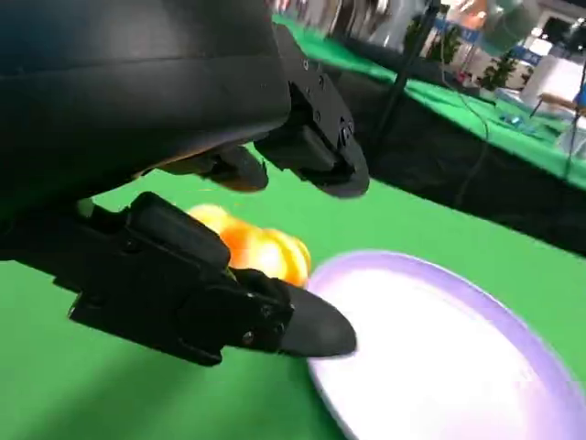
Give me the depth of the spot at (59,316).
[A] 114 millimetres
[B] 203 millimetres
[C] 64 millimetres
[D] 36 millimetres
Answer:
B
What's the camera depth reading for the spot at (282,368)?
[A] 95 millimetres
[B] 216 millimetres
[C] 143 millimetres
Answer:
B
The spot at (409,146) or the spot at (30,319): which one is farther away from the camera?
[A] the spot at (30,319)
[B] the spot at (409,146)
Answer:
B
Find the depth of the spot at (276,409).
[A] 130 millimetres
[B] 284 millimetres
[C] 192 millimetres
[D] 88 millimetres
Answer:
C
